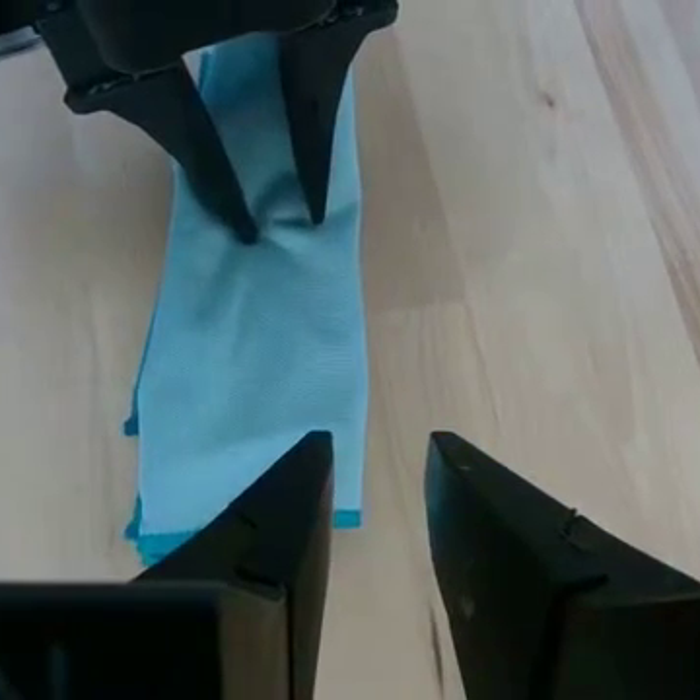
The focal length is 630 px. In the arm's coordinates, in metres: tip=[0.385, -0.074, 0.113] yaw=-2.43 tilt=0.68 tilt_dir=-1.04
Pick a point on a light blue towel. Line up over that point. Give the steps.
Light blue towel: pixel (253, 372)
Spot straight below the gripper: (309, 514)
Error right in the picture ≈ -0.021 m
Error up in the picture ≈ 0.048 m
Picture right, in the arm's axes = (cos(yaw), sin(yaw)) = (cos(-2.43), sin(-2.43)) = (-0.757, -0.653)
Picture up, in the arm's axes = (-sin(yaw), cos(yaw)) = (0.653, -0.757)
Move = error right × picture right + error up × picture up = -0.021 × (-0.757, -0.653) + 0.048 × (0.653, -0.757) = (0.047, -0.023) m
New position = tip + move = (0.385, -0.074) + (0.047, -0.023) = (0.432, -0.097) m
Length of the move = √(0.047² + (-0.023)²) = 0.052 m
Already lined up (within 0.02 m)? 0.052 ≥ 0.02, so no
